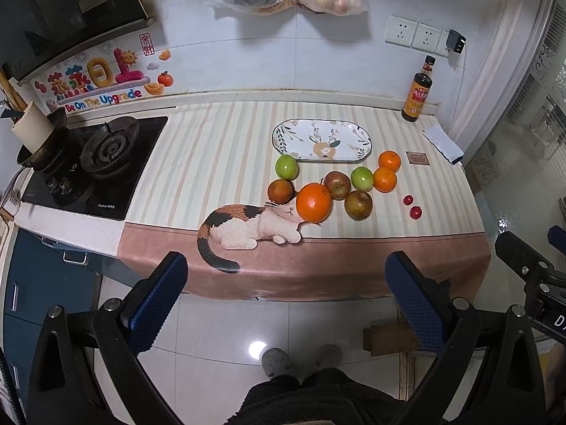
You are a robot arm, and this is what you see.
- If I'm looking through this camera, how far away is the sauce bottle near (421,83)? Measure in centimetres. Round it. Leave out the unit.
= 62
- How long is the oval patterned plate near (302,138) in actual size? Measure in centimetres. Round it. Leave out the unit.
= 28
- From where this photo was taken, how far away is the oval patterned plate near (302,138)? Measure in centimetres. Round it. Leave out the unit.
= 67
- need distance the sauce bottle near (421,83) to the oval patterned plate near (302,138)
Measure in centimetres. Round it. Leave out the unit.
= 42
